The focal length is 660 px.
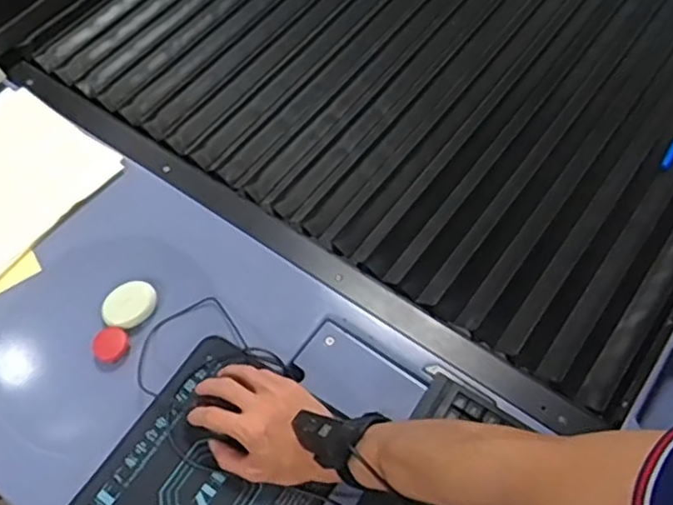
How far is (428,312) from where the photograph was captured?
716mm

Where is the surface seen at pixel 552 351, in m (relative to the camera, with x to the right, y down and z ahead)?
(0.228, 0.104, 0.685)

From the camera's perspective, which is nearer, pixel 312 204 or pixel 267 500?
pixel 267 500

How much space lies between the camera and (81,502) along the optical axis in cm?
64.6

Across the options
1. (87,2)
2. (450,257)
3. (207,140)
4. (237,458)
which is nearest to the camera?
(237,458)

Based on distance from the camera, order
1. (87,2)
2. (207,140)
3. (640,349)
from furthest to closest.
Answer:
1. (87,2)
2. (207,140)
3. (640,349)

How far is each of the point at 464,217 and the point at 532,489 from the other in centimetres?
44.3

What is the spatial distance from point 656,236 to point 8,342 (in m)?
0.747

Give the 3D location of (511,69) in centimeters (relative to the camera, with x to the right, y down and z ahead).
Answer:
(23.4, -24.4, 87.0)

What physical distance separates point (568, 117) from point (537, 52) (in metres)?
0.106

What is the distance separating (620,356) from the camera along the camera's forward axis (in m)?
0.689

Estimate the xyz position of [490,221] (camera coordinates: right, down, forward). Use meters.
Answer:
(0.184, -0.037, 0.780)

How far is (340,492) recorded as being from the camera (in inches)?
24.24

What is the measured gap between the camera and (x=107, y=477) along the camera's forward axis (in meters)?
0.657

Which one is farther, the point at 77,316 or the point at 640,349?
the point at 77,316

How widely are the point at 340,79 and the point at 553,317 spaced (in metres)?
0.429

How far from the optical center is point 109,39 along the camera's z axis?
1000 millimetres

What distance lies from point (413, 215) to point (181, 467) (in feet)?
1.257

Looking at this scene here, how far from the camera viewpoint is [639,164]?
792 millimetres

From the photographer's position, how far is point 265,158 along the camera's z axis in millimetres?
848

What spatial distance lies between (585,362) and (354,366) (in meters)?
0.251

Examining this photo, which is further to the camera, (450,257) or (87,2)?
(87,2)

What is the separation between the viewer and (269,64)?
94.0cm
